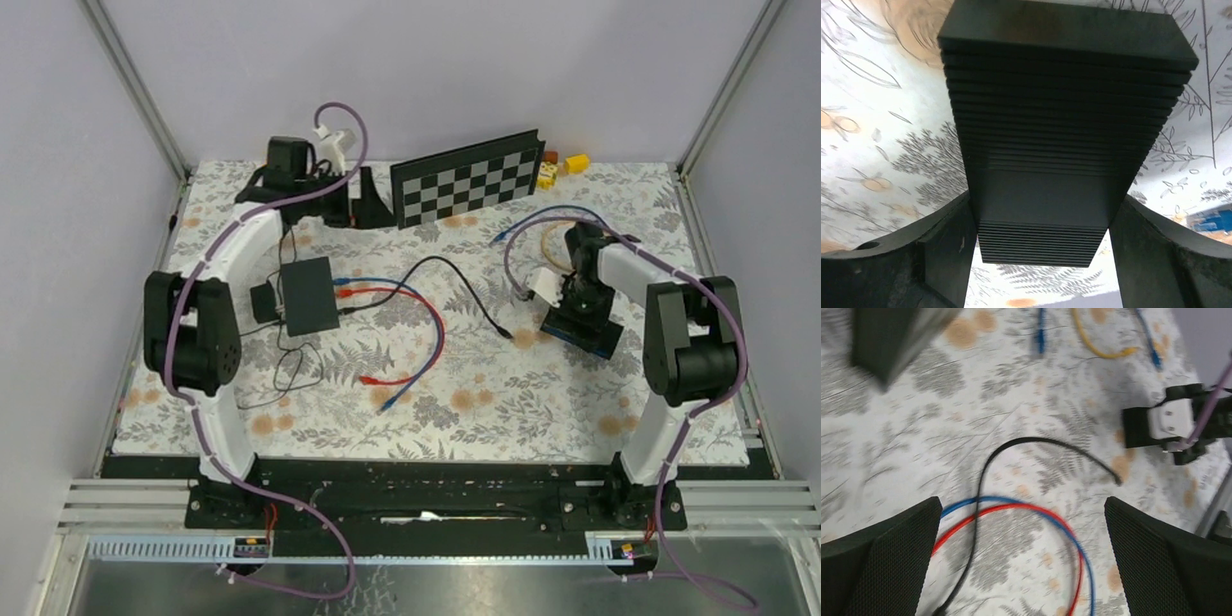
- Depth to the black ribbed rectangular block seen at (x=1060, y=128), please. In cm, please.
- 8.8 centimetres
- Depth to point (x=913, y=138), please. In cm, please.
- 13.0 centimetres
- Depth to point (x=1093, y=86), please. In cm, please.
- 7.5 centimetres
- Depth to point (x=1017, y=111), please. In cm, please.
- 8.4 centimetres
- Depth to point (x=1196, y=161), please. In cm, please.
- 14.6 centimetres
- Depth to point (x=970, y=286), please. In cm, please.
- 28.5 centimetres
